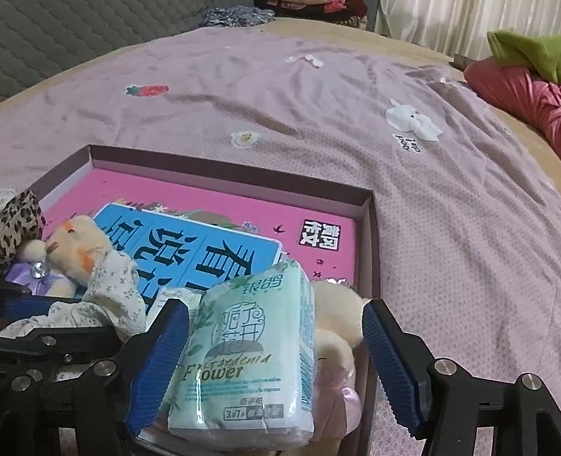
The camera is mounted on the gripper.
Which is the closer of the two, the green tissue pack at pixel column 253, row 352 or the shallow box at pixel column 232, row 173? The green tissue pack.
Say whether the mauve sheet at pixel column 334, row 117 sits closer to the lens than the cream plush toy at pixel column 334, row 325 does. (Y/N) N.
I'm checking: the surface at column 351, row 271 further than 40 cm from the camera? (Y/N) N.
